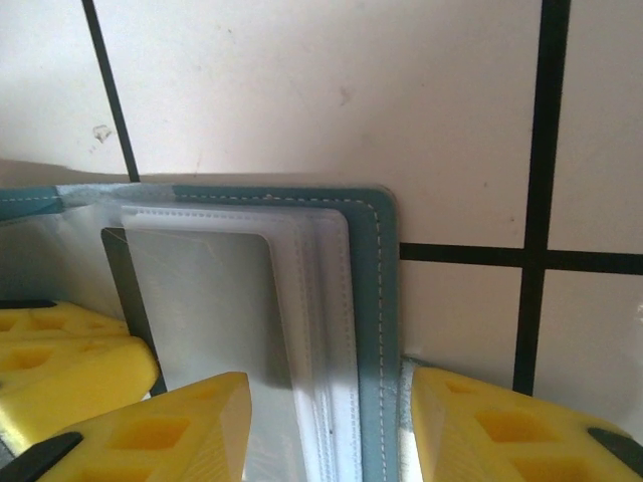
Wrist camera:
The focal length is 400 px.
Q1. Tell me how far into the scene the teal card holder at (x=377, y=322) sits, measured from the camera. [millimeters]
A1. roughly 91 mm

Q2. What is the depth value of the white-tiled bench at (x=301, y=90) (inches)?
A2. roughly 3.2 in

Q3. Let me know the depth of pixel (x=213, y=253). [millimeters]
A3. roughly 93 mm

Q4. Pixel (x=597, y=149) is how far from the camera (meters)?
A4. roughly 0.065 m

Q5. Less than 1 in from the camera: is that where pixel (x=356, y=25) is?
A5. no

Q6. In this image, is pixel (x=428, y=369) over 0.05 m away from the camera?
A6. yes

